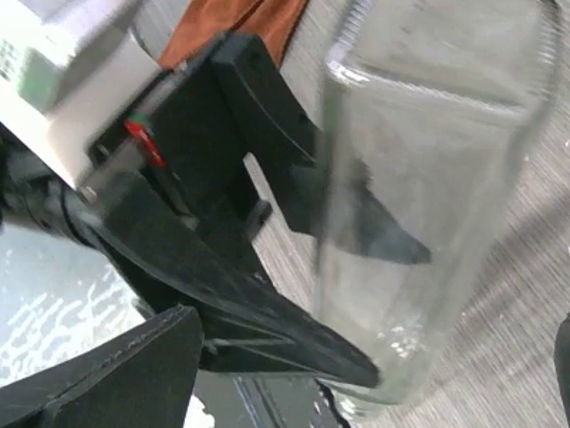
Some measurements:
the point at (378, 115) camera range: 14.5 cm
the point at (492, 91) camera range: 13.3 cm
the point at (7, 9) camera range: 18.2 cm
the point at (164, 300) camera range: 22.6 cm
